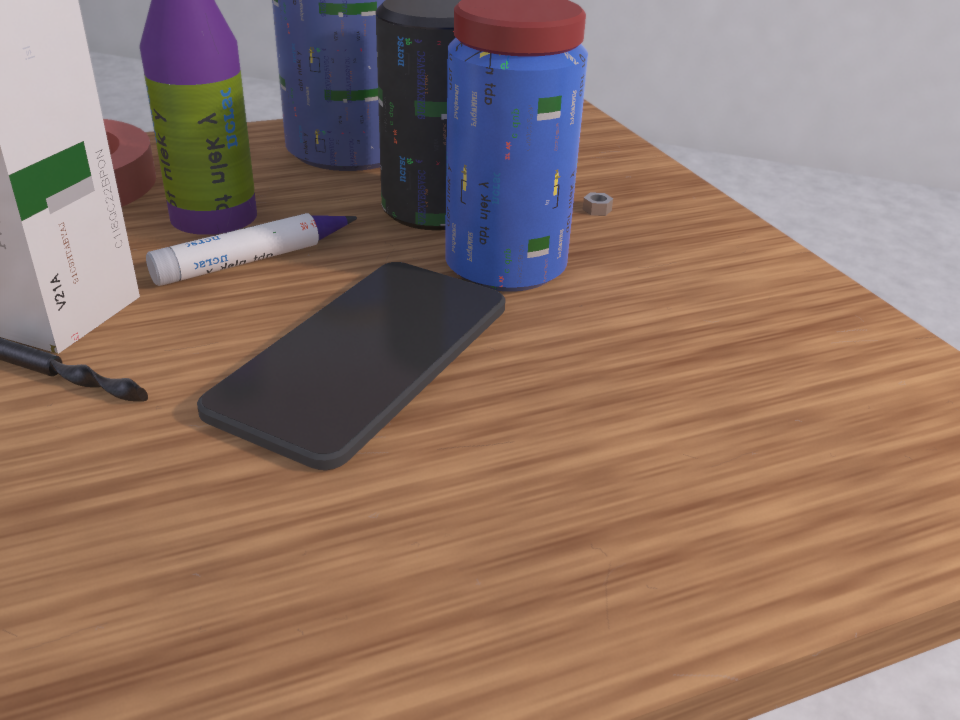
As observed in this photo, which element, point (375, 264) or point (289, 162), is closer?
point (375, 264)

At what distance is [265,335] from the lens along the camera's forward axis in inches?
17.13

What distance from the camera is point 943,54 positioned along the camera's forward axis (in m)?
2.69

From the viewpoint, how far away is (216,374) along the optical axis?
407mm

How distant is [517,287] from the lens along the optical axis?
471mm

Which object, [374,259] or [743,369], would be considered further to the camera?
[374,259]

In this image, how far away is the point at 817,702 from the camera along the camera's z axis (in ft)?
4.24

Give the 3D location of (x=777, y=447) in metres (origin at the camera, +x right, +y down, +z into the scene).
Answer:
(0.125, 0.037, 0.377)

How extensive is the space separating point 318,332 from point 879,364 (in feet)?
0.88

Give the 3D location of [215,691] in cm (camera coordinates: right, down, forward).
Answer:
(-8.0, 10.0, 27.2)

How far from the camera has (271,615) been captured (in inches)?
11.65

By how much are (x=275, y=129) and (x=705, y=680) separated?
0.52m

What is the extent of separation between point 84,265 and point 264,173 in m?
0.20

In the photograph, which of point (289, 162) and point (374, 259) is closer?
point (374, 259)

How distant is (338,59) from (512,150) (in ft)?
0.62

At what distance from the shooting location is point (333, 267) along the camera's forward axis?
494mm

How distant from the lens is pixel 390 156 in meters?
0.52
